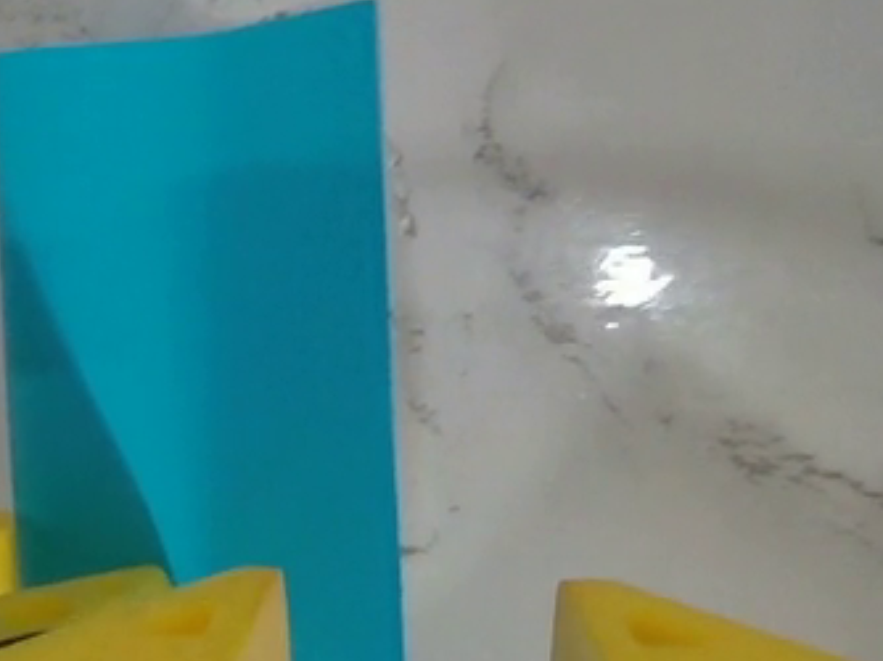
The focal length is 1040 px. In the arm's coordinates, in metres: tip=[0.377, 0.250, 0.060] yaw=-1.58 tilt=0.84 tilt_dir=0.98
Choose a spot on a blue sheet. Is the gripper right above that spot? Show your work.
Blue sheet: at (186, 183)
Spot straight below the gripper: (681, 517)
Offset right in the picture: about -0.095 m
Offset up in the picture: about 0.042 m
Picture right, in the arm's axes = (cos(yaw), sin(yaw)) = (cos(-1.58), sin(-1.58)) = (-0.009, -1.000)
Picture up, in the arm's axes = (-sin(yaw), cos(yaw)) = (1.000, -0.009)
Move = offset right * picture right + offset up * picture up = -0.095 * (-0.009, -1.000) + 0.042 * (1.000, -0.009) = (0.043, 0.095) m
Goal = tip + move = (0.377, 0.250) + (0.043, 0.095) = (0.420, 0.345) m
Distance to move = sqrt(0.043^2 + 0.095^2) = 0.104 m
Lined up (within 0.02 m)? 0.104 >= 0.02, so no
